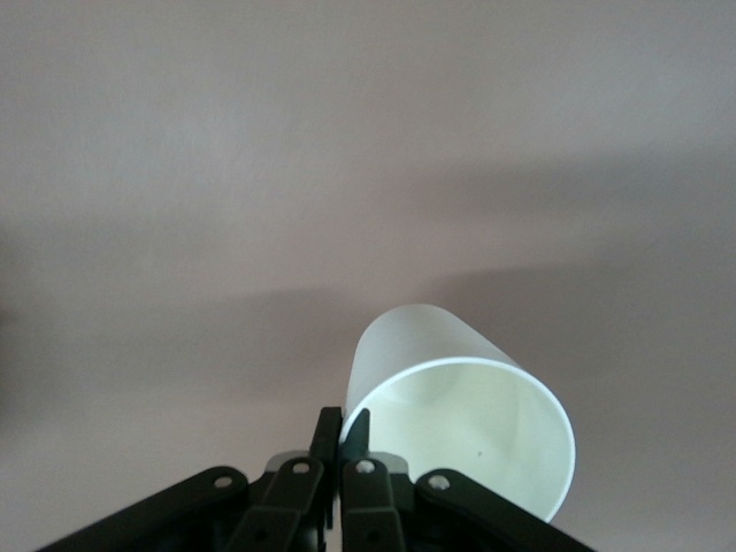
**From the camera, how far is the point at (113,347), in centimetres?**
31.5 centimetres

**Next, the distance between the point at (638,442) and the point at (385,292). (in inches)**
8.7 inches

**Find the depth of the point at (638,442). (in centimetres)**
32.8 centimetres

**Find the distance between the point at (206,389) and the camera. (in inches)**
12.7 inches

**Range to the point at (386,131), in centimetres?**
27.5 centimetres

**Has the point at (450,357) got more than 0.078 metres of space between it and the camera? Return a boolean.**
True

